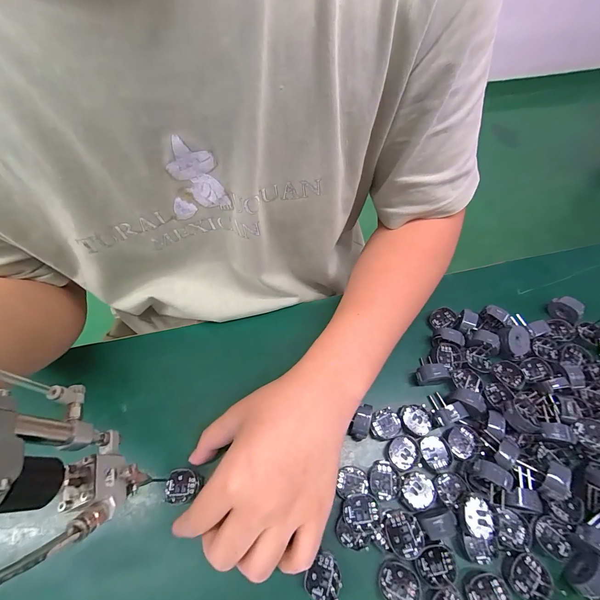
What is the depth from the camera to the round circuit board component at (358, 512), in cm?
22.7
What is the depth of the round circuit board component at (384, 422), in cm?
27.2
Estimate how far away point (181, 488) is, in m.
0.246
